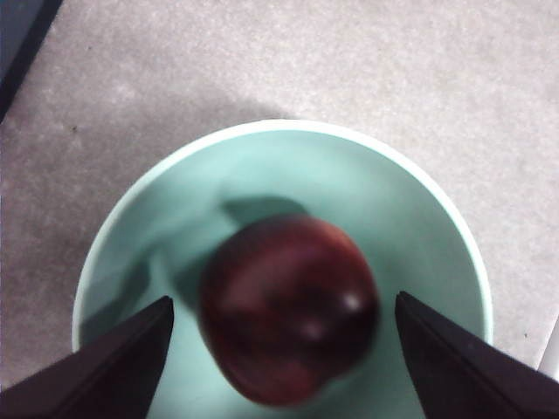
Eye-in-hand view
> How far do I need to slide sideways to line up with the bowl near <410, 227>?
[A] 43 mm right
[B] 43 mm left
A
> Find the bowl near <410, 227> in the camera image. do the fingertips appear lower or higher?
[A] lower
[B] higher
A
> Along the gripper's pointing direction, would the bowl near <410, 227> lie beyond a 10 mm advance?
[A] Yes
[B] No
A
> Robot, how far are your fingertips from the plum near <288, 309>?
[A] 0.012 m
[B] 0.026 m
A
